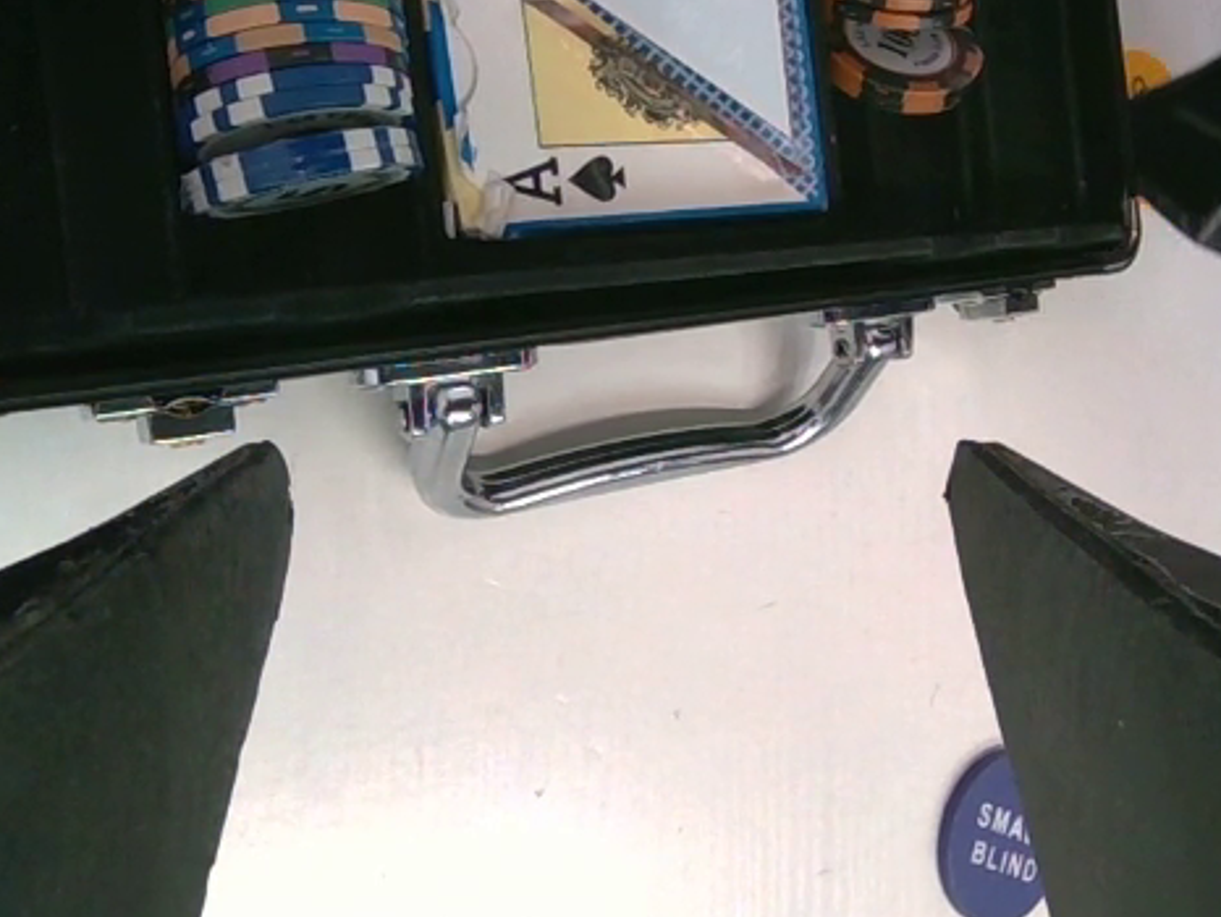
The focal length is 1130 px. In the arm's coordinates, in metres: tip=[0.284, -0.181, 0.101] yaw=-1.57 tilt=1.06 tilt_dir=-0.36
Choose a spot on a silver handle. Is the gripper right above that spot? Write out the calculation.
Silver handle: at (475, 486)
Going straight down, the gripper lands at: (379, 452)
Offset right in the image ~ 0.019 m
Offset up in the image ~ -0.008 m
Image right, in the arm's axes = (cos(yaw), sin(yaw)) = (cos(-1.57), sin(-1.57)) = (0.001, -1.000)
Image up, in the arm's axes = (-sin(yaw), cos(yaw)) = (1.000, 0.001)
Move = offset right * image right + offset up * image up = 0.019 * (0.001, -1.000) + (-0.008) * (1.000, 0.001) = (-0.008, -0.019) m
New position = tip + move = (0.284, -0.181) + (-0.008, -0.019) = (0.276, -0.200) m
Distance to move = sqrt((-0.008)**2 + (-0.019)**2) = 0.021 m
Lined up (within 0.02 m)? 0.021 >= 0.02, so no
